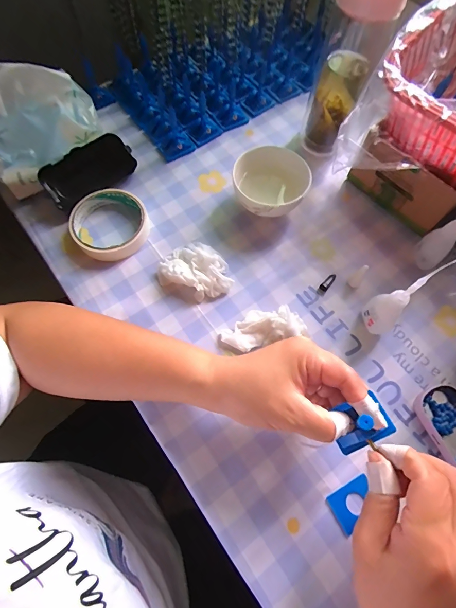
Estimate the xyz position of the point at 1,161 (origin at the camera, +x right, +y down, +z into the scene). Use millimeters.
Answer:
(-263, -166, 374)

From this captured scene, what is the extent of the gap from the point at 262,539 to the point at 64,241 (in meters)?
0.37

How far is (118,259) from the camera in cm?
37.3

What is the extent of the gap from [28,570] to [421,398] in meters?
0.35

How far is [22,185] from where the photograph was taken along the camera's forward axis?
38.5cm

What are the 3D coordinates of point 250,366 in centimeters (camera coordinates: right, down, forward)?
(1.7, 4.7, 24.3)

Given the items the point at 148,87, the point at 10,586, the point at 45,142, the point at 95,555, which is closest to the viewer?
the point at 10,586

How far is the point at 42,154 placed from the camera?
1.265ft

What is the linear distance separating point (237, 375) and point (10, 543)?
18.5 centimetres

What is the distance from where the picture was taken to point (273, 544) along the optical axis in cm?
27.1

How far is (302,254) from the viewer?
0.38m

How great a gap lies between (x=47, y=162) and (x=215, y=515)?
1.359 ft

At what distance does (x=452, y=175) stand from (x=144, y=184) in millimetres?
355

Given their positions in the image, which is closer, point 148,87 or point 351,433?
point 351,433

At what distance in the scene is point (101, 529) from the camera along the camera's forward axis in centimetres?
28.9

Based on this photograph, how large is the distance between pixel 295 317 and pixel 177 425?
0.510 ft

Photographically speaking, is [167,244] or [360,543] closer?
[360,543]

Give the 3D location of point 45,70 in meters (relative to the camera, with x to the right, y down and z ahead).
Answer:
(-0.209, -0.267, 0.367)

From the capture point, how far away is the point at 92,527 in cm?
28.0

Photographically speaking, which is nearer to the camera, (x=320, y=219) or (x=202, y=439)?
(x=202, y=439)

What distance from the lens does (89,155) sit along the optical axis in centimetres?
40.8

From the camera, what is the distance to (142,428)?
0.63m

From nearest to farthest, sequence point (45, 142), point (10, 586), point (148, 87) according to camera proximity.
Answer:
point (10, 586), point (45, 142), point (148, 87)
